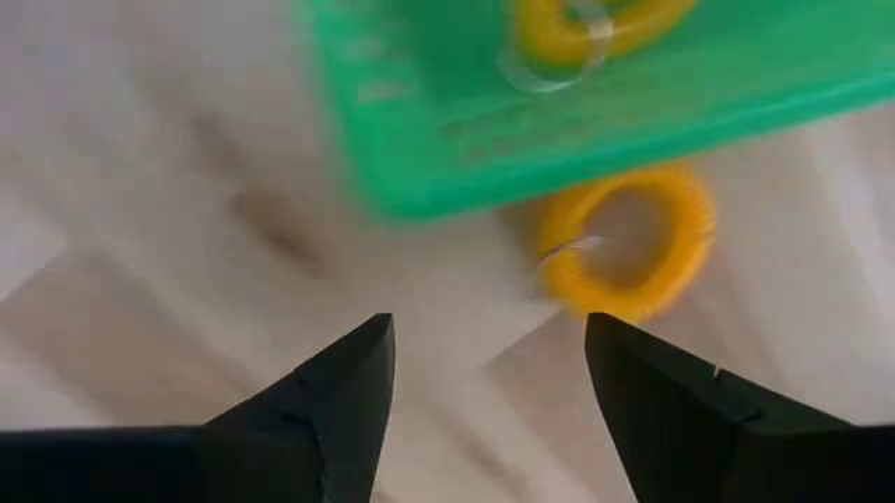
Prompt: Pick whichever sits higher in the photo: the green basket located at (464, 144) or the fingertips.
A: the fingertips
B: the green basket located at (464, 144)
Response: B

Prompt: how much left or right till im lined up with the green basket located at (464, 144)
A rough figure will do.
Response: 8 mm left.

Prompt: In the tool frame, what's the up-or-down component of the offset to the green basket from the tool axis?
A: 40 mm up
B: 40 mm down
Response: A

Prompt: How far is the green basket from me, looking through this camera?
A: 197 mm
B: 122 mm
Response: B

